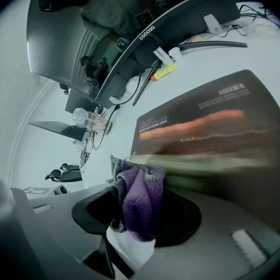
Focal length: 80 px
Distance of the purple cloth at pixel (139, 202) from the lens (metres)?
Around 0.067 m.
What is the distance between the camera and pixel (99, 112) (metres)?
Roughly 0.745 m from the viewpoint.
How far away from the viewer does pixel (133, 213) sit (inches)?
I'd say 2.6 in.
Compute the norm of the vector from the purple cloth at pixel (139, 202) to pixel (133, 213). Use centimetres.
roughly 1.6 cm
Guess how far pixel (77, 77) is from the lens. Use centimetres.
About 21.1 cm from the camera.
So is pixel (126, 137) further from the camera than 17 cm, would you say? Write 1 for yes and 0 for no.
1
